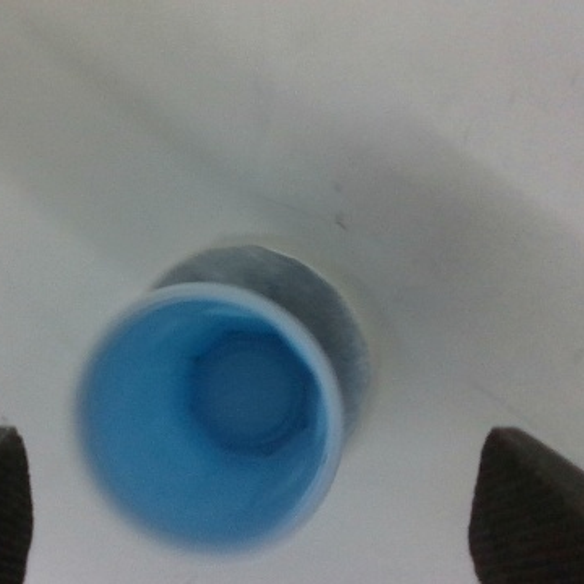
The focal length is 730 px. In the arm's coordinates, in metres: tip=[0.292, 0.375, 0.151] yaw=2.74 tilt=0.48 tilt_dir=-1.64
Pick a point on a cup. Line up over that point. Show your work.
Cup: at (214, 411)
Spot straight below the gripper: (293, 430)
Gap right in the picture ~ -0.027 m
Gap up in the picture ~ 0.006 m
Picture right, in the arm's axes = (cos(yaw), sin(yaw)) = (cos(2.74), sin(2.74)) = (-0.920, 0.391)
Picture up, in the arm's axes = (-sin(yaw), cos(yaw)) = (-0.391, -0.920)
Move = gap right * picture right + gap up * picture up = -0.027 * (-0.920, 0.391) + 0.006 * (-0.391, -0.920) = (0.022, -0.016) m
Target = tip + move = (0.292, 0.375) + (0.022, -0.016) = (0.314, 0.359) m
Length of the move = sqrt(0.022**2 + (-0.016)**2) = 0.027 m
Lined up before moving (within 0.02 m)? 0.027 >= 0.02, so no
